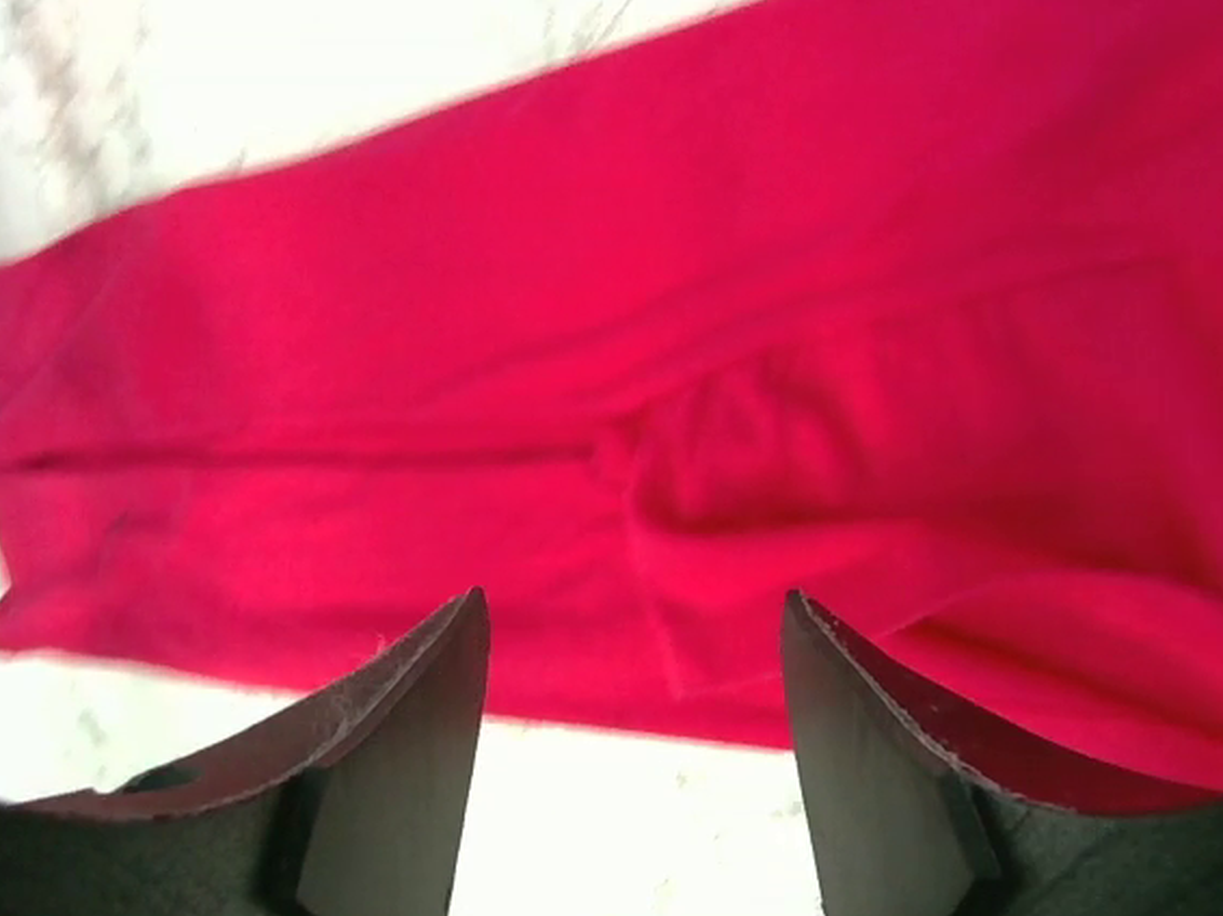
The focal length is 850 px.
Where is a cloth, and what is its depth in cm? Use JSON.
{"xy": [912, 305], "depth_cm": 22.1}
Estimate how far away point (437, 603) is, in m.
0.325
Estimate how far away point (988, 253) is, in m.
0.210
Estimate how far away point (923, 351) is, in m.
0.222
